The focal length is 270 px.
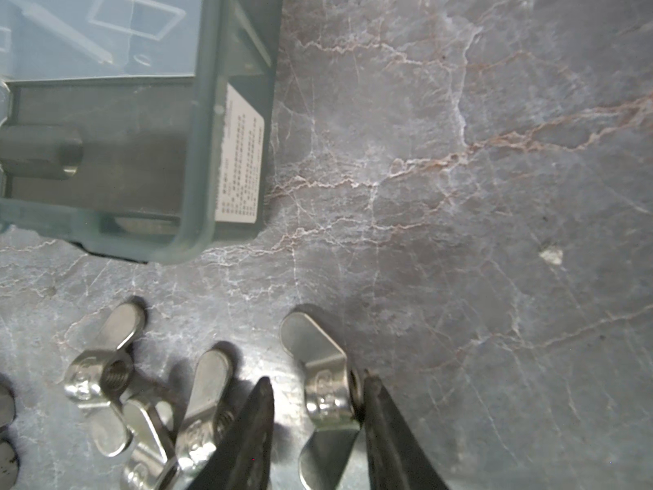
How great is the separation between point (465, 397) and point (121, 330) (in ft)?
0.46

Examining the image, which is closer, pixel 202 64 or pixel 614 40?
pixel 202 64

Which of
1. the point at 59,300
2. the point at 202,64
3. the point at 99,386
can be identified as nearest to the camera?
the point at 202,64

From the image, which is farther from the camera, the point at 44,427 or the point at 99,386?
the point at 44,427

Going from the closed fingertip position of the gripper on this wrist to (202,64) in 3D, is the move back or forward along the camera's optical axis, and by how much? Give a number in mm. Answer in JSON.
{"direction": "back", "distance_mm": 32}

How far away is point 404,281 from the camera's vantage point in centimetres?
10.2

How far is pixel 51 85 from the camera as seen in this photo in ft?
0.42

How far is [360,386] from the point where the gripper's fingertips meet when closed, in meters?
0.02

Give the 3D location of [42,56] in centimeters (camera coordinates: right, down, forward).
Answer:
(-11.8, -7.3, 10.7)

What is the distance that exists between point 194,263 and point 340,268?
6.3 centimetres

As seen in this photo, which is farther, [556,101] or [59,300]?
[59,300]

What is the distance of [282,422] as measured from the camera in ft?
0.36

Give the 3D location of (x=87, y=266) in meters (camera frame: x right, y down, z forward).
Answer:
(-0.115, 0.009, 0.128)

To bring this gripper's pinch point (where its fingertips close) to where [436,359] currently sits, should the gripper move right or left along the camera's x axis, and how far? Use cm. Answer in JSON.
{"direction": "right", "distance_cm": 4.3}

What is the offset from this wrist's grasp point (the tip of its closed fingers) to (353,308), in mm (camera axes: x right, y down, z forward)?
(14, -26, 9)

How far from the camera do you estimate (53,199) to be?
0.13 meters

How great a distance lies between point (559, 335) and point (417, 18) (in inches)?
4.42

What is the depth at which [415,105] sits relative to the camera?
10.1 centimetres

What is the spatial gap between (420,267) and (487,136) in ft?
0.15

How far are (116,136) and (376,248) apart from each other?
0.418 feet

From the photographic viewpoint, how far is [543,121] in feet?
0.31

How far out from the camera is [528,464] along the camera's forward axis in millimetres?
96

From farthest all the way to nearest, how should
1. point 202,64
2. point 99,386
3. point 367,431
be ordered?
1. point 99,386
2. point 367,431
3. point 202,64

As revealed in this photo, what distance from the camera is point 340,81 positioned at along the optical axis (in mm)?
105

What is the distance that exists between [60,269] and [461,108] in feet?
0.62

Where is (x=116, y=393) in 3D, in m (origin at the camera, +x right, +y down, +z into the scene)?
(-0.089, 0.059, 0.114)

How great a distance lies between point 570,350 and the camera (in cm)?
9.4
